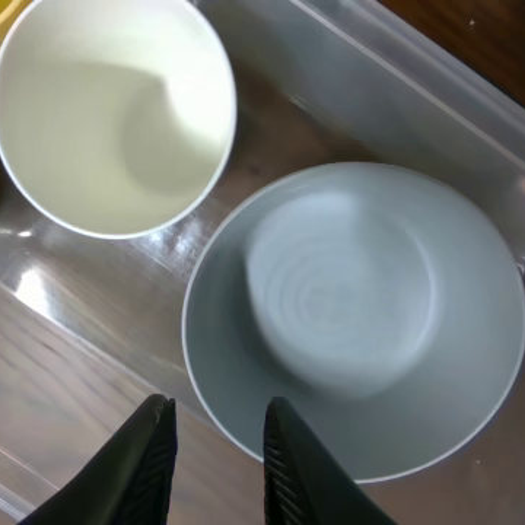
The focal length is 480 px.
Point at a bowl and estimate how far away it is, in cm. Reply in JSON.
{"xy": [356, 301], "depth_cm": 22.4}
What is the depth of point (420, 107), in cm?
21.5
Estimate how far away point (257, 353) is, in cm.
22.1
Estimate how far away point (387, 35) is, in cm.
21.1
